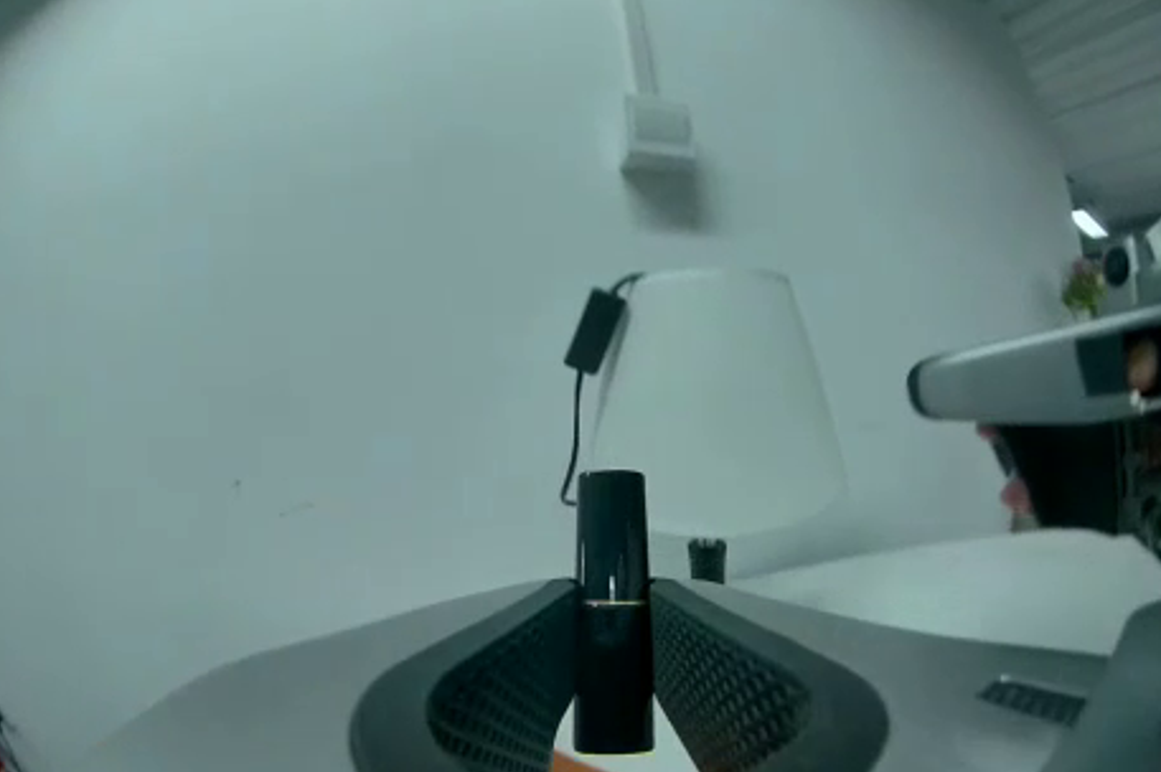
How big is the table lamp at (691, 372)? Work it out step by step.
True span ≈ 17.8 cm
Opposite edges: (664, 272), (737, 534)
Span in the image = √((737 − 664)² + (534 − 272)²) = 272 px
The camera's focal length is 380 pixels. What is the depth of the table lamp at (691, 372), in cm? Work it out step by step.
Depth = focal length × true span ÷ span in the image = 380 × 17.8 ÷ 272 = 24.9 cm
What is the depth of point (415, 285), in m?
0.378
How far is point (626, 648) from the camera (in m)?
0.101
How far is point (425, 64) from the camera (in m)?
0.363
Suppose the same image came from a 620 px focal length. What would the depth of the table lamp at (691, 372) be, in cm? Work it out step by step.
Depth = focal length × true span ÷ span in the image = 620 × 17.8 ÷ 272 = 40.6 cm
